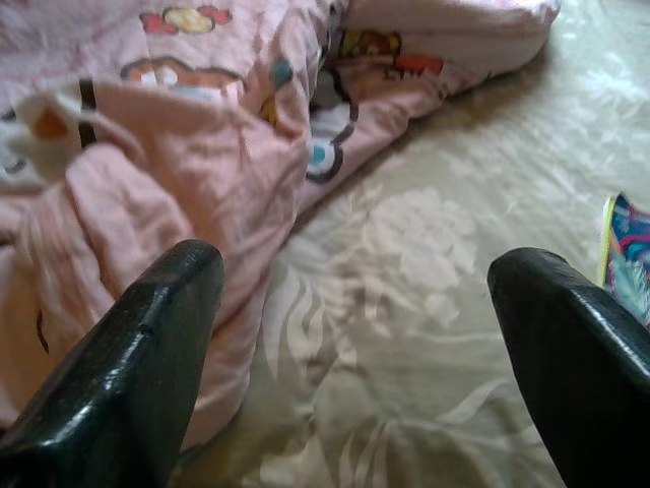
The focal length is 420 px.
Prompt: For my depth test, please say which of the surface at 393,268 and the surface at 469,432 is the farther object.
Response: The surface at 393,268, I'd say.

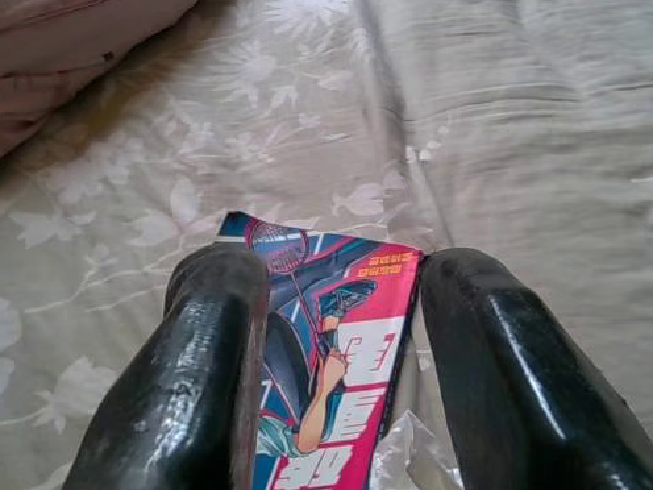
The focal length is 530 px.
Prompt: For my depth test, please say which of the surface at 37,77 and the surface at 502,351 is the farther object.
Response: The surface at 37,77, I'd say.

